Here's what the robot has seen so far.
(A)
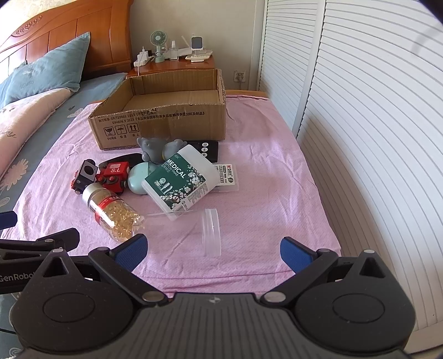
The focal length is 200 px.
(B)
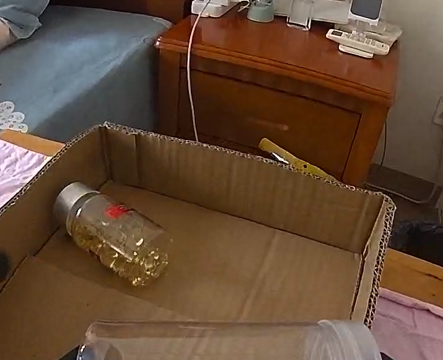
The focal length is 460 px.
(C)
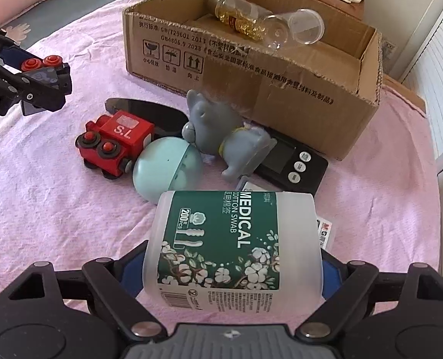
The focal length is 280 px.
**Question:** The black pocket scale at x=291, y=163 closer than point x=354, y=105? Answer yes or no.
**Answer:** No.

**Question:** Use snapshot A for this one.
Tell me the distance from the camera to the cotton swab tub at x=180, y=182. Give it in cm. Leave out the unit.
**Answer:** 24.3

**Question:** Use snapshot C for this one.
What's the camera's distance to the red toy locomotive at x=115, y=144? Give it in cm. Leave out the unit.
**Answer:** 20.1

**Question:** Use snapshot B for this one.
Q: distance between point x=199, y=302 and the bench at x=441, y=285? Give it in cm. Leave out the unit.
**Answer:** 21.3

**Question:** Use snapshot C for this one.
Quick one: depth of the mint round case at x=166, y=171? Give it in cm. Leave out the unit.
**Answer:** 20.4

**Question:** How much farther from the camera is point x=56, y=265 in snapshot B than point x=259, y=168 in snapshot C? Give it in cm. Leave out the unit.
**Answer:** 9.6

